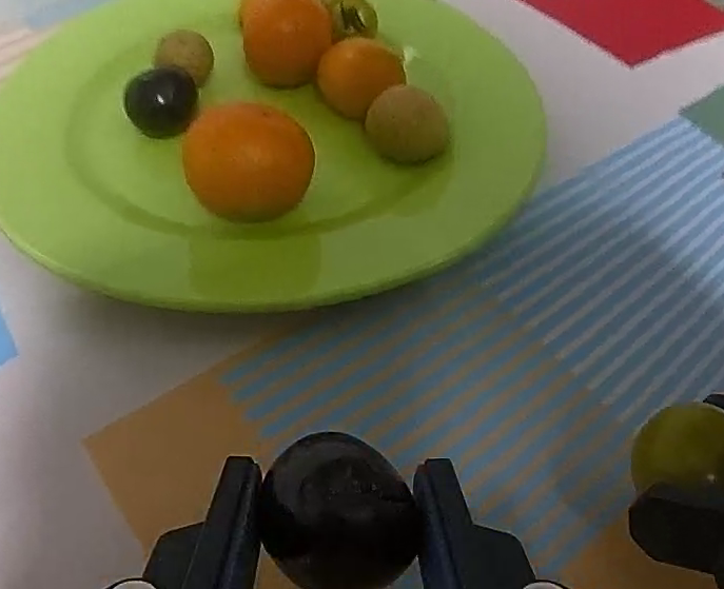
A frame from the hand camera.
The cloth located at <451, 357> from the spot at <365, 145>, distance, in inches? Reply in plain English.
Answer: 3.6 inches or so.
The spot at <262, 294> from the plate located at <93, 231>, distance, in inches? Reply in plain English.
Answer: 2.4 inches or so.
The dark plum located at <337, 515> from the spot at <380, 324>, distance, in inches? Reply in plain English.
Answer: 3.8 inches or so.
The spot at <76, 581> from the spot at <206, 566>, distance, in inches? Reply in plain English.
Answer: 3.0 inches or so.
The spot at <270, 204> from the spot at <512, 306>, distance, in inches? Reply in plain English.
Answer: 3.2 inches or so.
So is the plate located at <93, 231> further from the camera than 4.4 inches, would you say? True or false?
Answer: true
